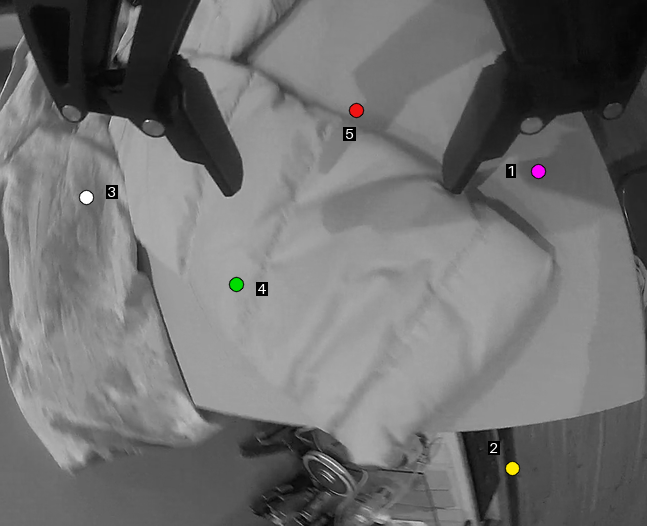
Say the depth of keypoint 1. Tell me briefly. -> Seen from the camera, keypoint 1 lies at a depth of 0.107m.
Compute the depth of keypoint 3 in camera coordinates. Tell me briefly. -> The estimated depth of keypoint 3 from the camera is 0.390m.
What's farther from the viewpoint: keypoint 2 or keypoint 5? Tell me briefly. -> In this photo, of keypoint 2 and keypoint 5, the more distant one is keypoint 2.
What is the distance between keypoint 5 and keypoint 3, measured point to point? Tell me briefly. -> The actual distance between keypoint 5 and keypoint 3 is close to 0.462m.
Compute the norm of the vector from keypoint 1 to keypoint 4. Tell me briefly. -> Straight-line distance, keypoint 1 to keypoint 4: 0.189m.
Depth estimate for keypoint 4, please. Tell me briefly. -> Seen from the camera, keypoint 4 lies at a depth of 0.207m.
